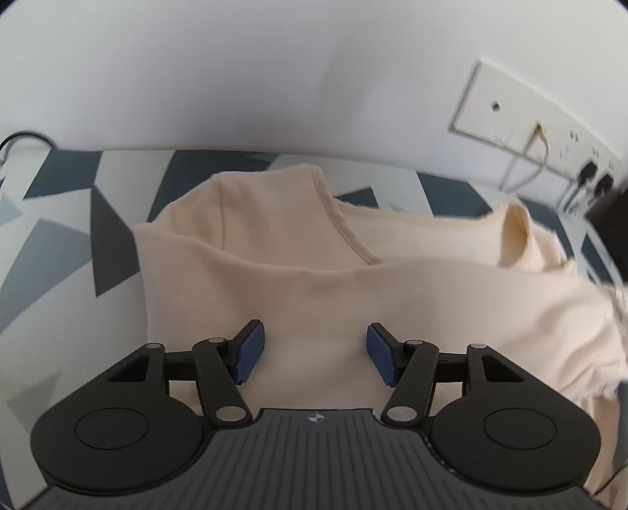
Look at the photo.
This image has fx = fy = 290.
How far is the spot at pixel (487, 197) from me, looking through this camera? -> That's 0.322 m.
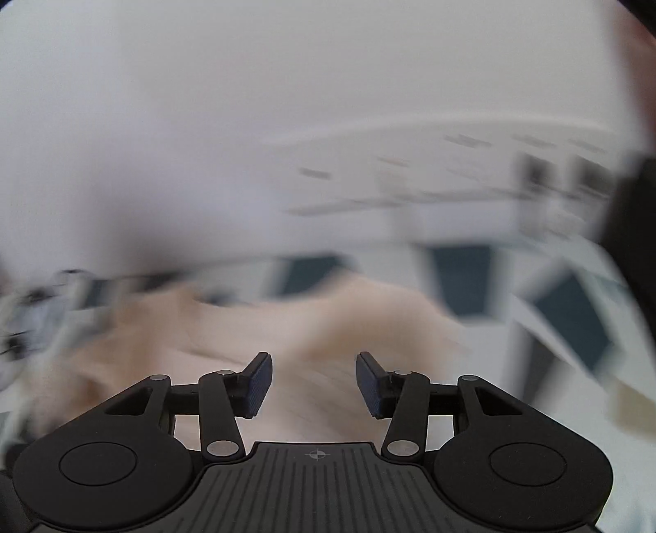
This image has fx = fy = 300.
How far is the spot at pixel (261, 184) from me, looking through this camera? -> That's 0.342 m.
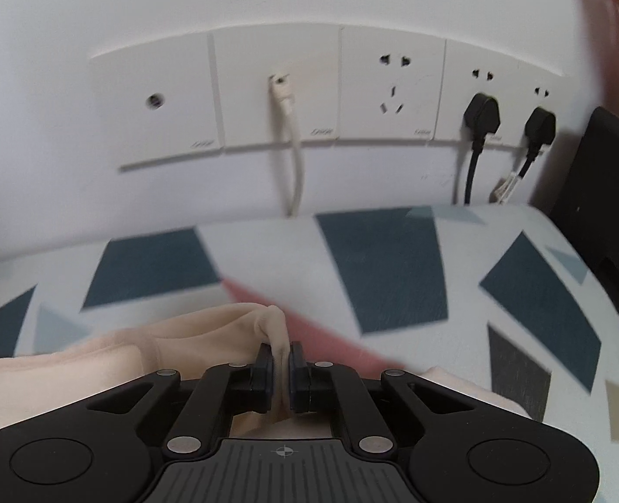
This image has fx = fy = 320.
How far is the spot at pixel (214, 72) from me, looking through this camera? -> That's 0.186 m.
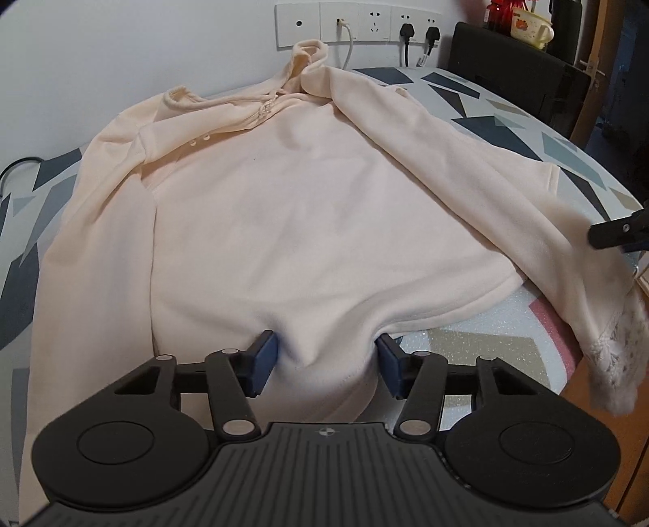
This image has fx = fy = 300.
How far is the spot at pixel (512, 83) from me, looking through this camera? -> That's 0.471 m.
